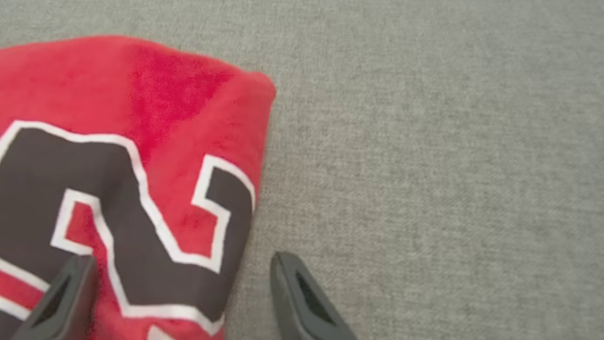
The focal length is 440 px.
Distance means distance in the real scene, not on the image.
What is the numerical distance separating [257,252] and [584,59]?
14.6cm

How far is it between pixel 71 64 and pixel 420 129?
109mm

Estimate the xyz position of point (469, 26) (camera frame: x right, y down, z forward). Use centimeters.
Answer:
(6.4, -5.5, 20.4)

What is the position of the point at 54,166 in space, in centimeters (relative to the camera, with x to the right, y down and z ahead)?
(-6.3, -0.2, 10.5)

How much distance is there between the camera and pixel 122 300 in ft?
0.290

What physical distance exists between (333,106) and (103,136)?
7.9 cm

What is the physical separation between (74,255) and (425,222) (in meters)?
0.092

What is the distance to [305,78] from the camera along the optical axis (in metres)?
0.172

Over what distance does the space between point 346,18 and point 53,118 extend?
5.28 inches

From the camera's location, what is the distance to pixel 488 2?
222 millimetres

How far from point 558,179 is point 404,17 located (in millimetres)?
98

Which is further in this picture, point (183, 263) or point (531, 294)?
point (531, 294)

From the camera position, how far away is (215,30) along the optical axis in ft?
0.648

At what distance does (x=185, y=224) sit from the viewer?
3.94 inches

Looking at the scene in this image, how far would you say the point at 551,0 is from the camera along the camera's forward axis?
225mm

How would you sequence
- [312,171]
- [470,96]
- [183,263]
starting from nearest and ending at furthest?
[183,263], [312,171], [470,96]

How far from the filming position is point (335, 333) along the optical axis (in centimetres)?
8.2

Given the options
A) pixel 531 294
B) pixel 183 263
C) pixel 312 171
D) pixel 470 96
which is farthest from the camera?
pixel 470 96

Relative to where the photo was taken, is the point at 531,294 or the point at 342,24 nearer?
the point at 531,294

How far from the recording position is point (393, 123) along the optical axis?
156 millimetres

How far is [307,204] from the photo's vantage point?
0.422 ft

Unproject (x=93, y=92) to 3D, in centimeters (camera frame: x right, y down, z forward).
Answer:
(-5.9, -2.3, 12.2)

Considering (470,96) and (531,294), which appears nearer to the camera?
(531,294)
